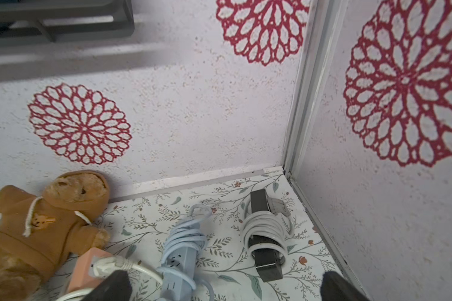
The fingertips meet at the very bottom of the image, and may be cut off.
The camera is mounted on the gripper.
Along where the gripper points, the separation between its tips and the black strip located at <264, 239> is 0.185 m.
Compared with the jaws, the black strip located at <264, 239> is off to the right.
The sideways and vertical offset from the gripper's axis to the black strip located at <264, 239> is 0.061 m to the right and 0.155 m down.
